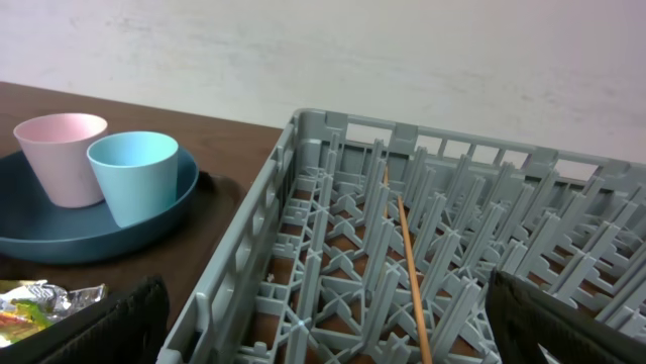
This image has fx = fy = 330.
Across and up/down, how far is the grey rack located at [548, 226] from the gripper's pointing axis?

Shift 21.8 cm to the right and 9.9 cm down.

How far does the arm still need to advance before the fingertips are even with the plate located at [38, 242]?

That'd be 12.9 cm.

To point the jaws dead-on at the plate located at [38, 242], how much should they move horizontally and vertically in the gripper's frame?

Aligning the claw with the plate located at [38, 242] in the end effector's frame takes 21.2 cm to the left and 7.2 cm down.

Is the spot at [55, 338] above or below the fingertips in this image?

The spot at [55, 338] appears below the fingertips in the image.

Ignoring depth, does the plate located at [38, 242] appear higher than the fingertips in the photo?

Yes.

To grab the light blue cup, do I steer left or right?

Easy: left.

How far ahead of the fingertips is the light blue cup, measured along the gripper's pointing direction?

It's 24.2 cm.

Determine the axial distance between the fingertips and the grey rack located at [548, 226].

That'd be 19.5 cm.

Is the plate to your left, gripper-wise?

yes

